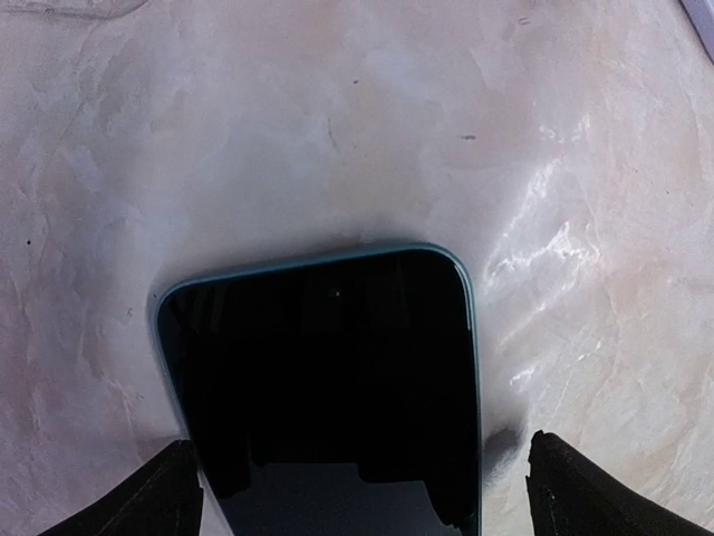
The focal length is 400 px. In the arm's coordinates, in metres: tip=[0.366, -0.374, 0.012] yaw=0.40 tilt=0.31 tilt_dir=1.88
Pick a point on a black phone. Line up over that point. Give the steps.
Black phone: pixel (324, 373)
Spot straight below the gripper: (362, 459)
Error right in the image ≈ -0.009 m
Error up in the image ≈ 0.025 m
Image right, in the arm's axes = (cos(yaw), sin(yaw)) = (cos(0.40), sin(0.40)) = (0.921, 0.389)
Image up, in the arm's axes = (-sin(yaw), cos(yaw)) = (-0.389, 0.921)
Move = error right * image right + error up * image up = -0.009 * (0.921, 0.389) + 0.025 * (-0.389, 0.921) = (-0.018, 0.020) m
New position = tip + move = (0.366, -0.374) + (-0.018, 0.020) = (0.348, -0.354) m
Length of the move = sqrt((-0.018)^2 + 0.020^2) = 0.027 m
Lined up to begin with (within 0.02 m)? 0.027 >= 0.02, so no
